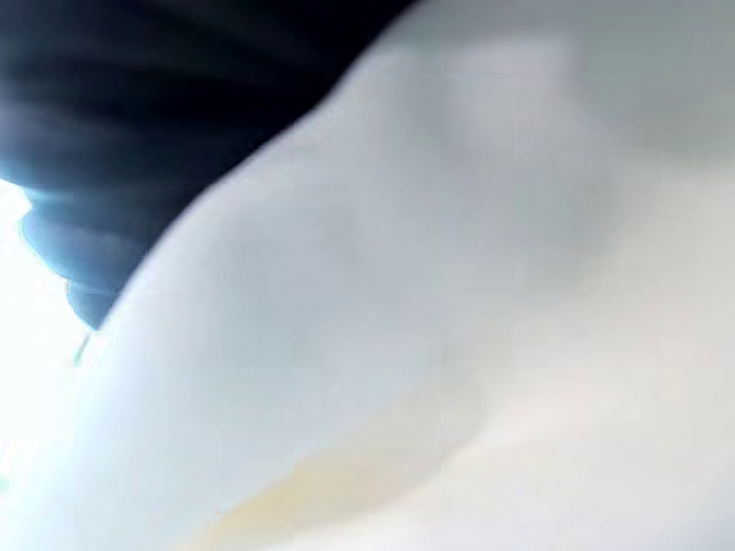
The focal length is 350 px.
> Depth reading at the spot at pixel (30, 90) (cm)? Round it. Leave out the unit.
6
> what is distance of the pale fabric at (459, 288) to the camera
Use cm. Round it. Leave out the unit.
5
